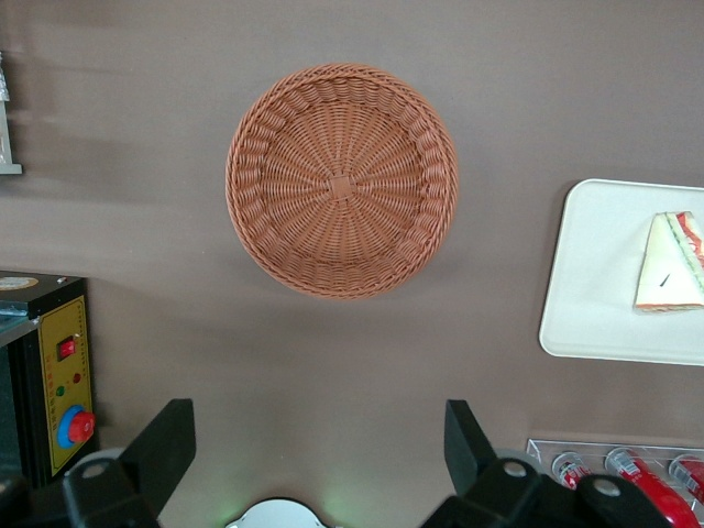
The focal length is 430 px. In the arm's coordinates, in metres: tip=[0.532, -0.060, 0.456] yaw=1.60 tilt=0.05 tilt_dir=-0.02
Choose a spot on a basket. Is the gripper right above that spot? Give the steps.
Basket: at (342, 180)
Going straight down, the gripper lands at: (345, 240)
Gap right in the picture ≈ -0.002 m
Gap up in the picture ≈ 0.081 m
Picture right, in the arm's axes = (cos(yaw), sin(yaw)) = (cos(1.60), sin(1.60)) = (-0.029, 1.000)
Picture up, in the arm's axes = (-sin(yaw), cos(yaw)) = (-1.000, -0.029)
Move = gap right × picture right + gap up × picture up = -0.002 × (-0.029, 1.000) + 0.081 × (-1.000, -0.029) = (-0.081, -0.004) m
Target = tip + move = (0.532, -0.060) + (-0.081, -0.004) = (0.451, -0.064) m
Length of the move = √((-0.081)² + (-0.004)²) = 0.081 m
Lined up (within 0.02 m)? 0.081 ≥ 0.02, so no
